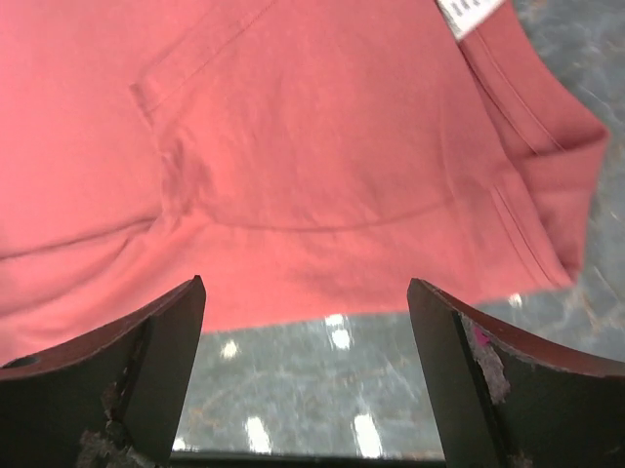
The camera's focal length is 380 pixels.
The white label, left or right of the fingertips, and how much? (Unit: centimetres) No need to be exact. Right: 8cm
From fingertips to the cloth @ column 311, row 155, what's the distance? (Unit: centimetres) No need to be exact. 12cm
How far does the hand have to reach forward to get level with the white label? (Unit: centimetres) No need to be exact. 13cm
